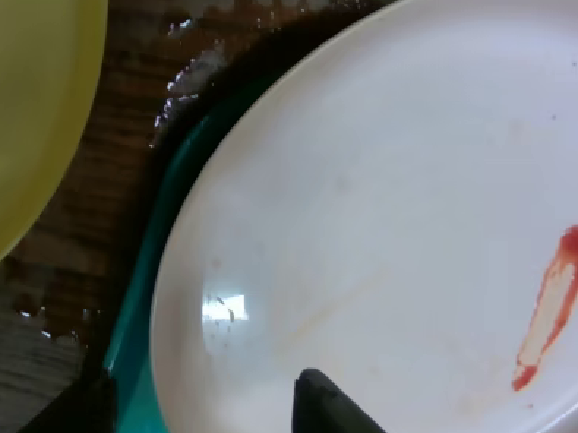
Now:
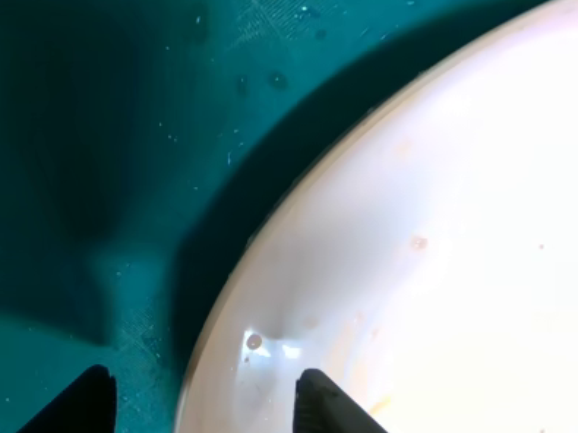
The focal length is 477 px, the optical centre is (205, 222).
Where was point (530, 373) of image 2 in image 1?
out of view
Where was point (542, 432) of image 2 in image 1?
out of view
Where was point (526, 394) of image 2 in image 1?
out of view
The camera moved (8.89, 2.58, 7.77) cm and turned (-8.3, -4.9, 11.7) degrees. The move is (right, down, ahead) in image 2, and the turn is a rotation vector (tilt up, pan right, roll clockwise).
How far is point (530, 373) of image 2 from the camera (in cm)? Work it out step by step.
Same point in image 1: out of view, so can't triangulate
Estimated depth ≈ 11.5 cm
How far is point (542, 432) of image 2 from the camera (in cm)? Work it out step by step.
Same point in image 1: out of view, so can't triangulate
Estimated depth ≈ 12.2 cm
